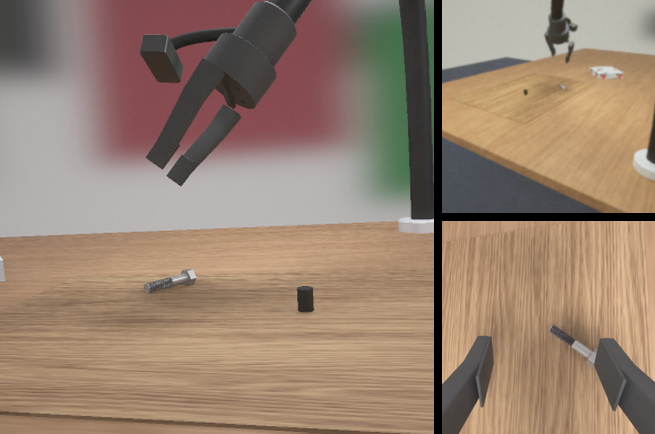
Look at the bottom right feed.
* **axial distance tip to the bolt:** 94 millimetres
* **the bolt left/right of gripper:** right
